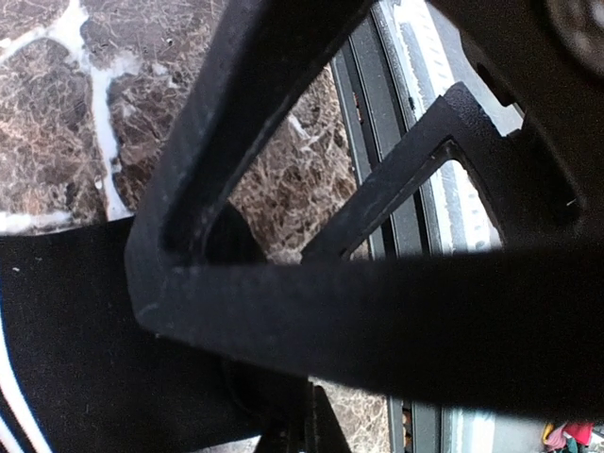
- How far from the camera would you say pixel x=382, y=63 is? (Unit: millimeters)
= 163
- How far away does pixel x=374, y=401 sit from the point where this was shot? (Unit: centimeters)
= 13.2
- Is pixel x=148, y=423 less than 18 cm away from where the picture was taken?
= yes
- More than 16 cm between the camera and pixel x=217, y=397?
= no
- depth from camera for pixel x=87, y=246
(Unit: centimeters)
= 7.7
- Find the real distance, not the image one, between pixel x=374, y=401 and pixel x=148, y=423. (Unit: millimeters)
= 99
